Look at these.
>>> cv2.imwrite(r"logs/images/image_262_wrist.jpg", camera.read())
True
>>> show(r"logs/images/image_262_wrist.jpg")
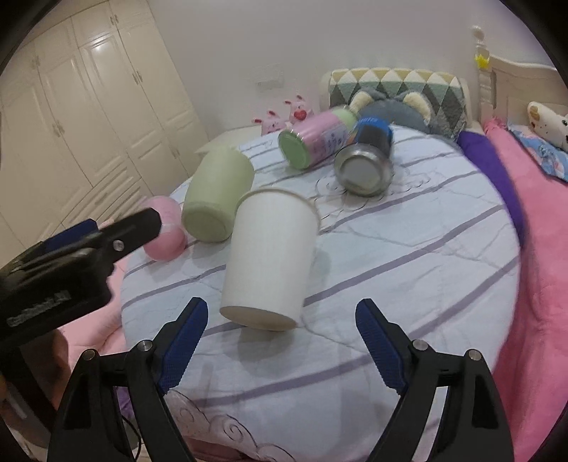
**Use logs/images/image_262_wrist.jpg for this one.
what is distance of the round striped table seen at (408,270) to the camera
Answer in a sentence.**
The range from the camera to the round striped table seen at (408,270) is 14.8 cm.

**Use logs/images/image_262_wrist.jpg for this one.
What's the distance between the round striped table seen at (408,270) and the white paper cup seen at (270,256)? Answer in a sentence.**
The direct distance between the round striped table seen at (408,270) and the white paper cup seen at (270,256) works out to 10.8 cm.

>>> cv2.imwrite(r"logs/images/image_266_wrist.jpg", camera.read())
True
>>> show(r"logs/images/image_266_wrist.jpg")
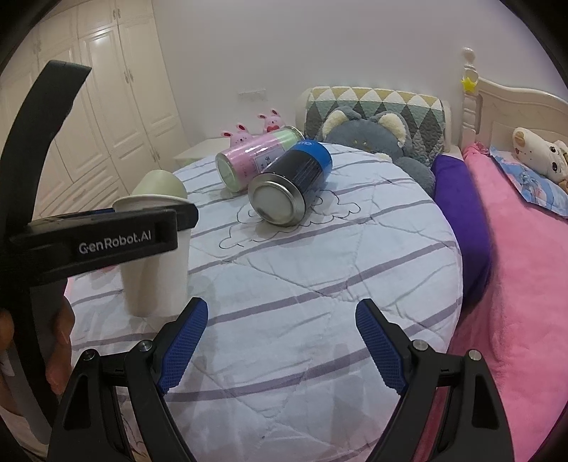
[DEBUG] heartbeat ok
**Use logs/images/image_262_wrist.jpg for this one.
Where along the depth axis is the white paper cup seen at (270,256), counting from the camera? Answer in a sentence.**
From where the picture was taken, the white paper cup seen at (270,256) is about 13.5 cm away.

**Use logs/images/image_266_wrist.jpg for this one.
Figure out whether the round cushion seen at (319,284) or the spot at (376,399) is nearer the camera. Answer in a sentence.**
Of the spot at (376,399) and the round cushion seen at (319,284), the one in front from the camera's view is the spot at (376,399).

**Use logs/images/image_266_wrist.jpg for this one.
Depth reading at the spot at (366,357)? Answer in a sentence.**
The scene depth at the spot at (366,357) is 11.7 cm.

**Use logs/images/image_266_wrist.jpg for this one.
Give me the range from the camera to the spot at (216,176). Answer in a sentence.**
The spot at (216,176) lies at roughly 36.9 cm from the camera.

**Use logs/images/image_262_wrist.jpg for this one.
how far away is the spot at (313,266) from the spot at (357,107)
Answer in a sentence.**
Taking depth into account, the spot at (357,107) and the spot at (313,266) are 88.1 cm apart.

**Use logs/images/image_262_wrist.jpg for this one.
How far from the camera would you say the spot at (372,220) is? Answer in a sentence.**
The scene depth at the spot at (372,220) is 19.7 cm.

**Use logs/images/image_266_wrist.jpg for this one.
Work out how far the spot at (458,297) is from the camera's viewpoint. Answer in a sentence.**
From where the picture was taken, the spot at (458,297) is about 13.8 cm away.

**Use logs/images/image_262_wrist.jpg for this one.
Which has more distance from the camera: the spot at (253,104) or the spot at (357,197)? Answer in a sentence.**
Comparing how far the spot at (357,197) and the spot at (253,104) are from the camera, the farther is the spot at (253,104).

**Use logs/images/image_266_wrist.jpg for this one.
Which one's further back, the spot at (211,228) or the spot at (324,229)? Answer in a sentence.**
Depth comparison of the spot at (211,228) and the spot at (324,229): the farther is the spot at (211,228).

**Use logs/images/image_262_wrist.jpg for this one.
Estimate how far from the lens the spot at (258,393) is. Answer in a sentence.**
The z-distance from the camera to the spot at (258,393) is 11.9 cm.

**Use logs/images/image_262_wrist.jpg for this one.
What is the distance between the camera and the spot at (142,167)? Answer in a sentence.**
The distance from the camera to the spot at (142,167) comes out to 150.1 cm.

